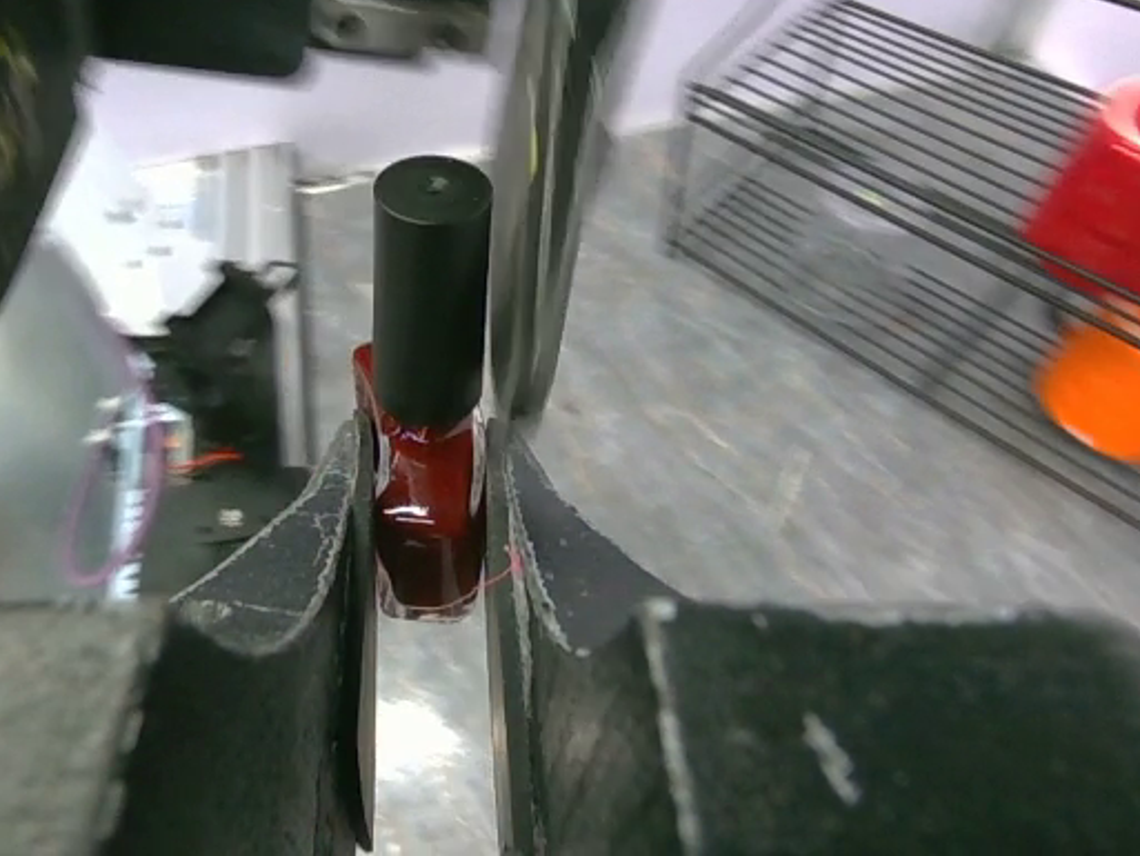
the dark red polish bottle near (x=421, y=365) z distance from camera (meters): 0.11
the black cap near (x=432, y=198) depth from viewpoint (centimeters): 10
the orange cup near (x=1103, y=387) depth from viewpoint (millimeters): 527
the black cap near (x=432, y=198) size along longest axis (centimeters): 4
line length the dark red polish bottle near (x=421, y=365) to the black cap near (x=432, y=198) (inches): 1
